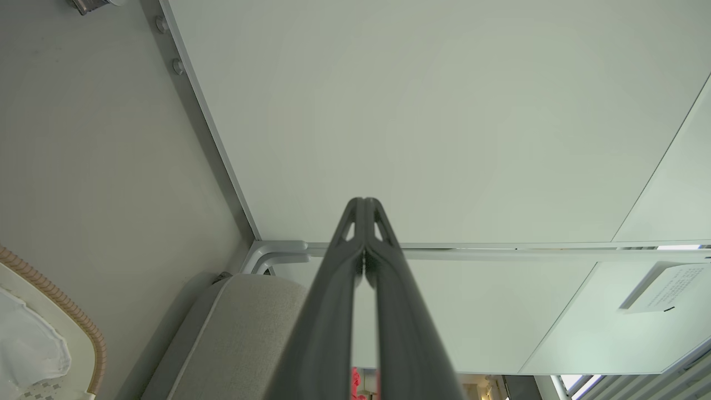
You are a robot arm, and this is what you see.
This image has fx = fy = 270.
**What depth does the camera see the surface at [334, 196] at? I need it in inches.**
~32.1 in

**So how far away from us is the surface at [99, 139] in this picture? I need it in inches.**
~19.9 in

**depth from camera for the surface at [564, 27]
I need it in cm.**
~51.6 cm

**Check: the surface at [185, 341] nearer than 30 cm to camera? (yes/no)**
No

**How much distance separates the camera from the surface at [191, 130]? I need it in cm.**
~78.3 cm

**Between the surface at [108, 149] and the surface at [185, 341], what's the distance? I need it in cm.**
~46.2 cm

